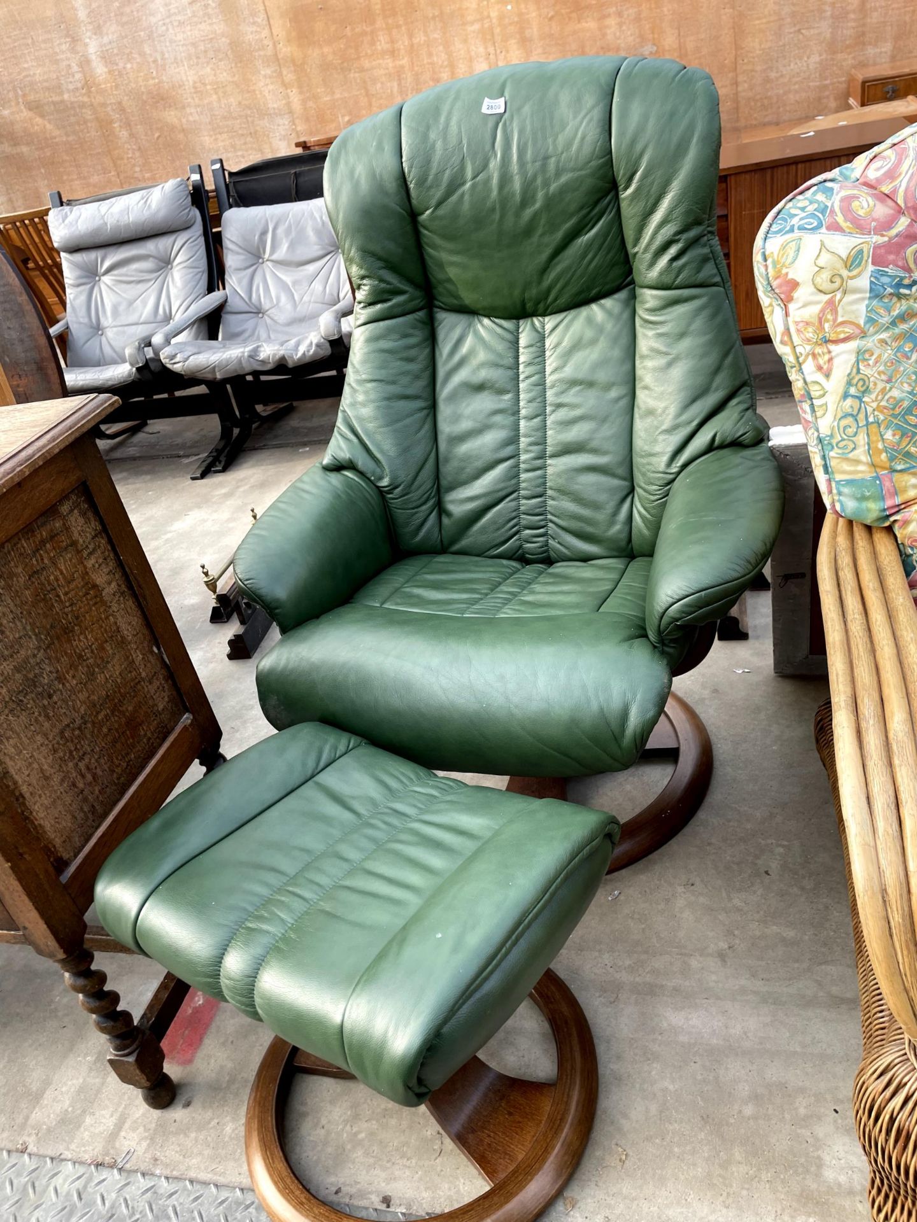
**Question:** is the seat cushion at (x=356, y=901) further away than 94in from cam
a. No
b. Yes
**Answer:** a.

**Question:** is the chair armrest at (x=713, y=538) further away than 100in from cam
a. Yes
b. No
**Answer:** b.

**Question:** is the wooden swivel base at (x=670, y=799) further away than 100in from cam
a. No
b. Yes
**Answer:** a.

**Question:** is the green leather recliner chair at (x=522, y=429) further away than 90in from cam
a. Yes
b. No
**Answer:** b.

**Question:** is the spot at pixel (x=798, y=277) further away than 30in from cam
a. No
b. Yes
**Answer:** b.

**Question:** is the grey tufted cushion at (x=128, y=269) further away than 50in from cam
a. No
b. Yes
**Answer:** b.

